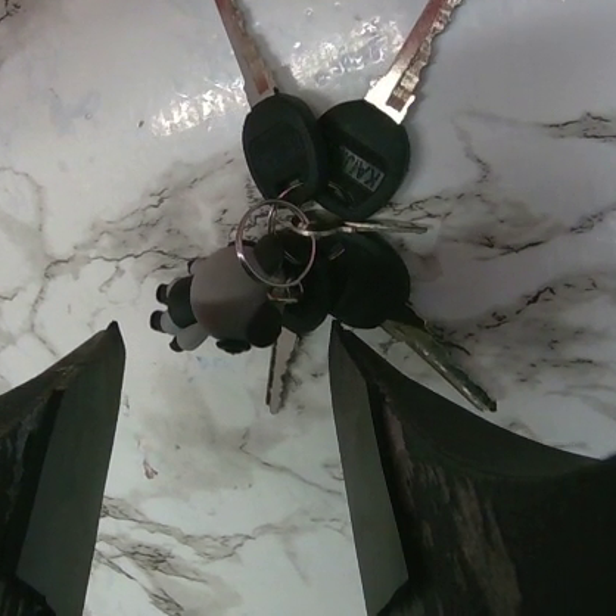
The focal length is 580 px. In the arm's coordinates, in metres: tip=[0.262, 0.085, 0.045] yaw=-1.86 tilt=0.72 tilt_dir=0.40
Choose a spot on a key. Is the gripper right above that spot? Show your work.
Key: at (292, 240)
Spot straight below the gripper: (228, 338)
Error right in the image ≈ 0.011 m
Error up in the image ≈ 0.023 m
Image right, in the arm's axes = (cos(yaw), sin(yaw)) = (cos(-1.86), sin(-1.86)) = (-0.285, -0.958)
Image up, in the arm's axes = (-sin(yaw), cos(yaw)) = (0.958, -0.285)
Move = error right × image right + error up × image up = 0.011 × (-0.285, -0.958) + 0.023 × (0.958, -0.285) = (0.019, -0.017) m
New position = tip + move = (0.262, 0.085) + (0.019, -0.017) = (0.281, 0.068) m
Length of the move = √(0.019² + (-0.017)²) = 0.025 m
Lined up (within 0.02 m)? 0.025 ≥ 0.02, so no
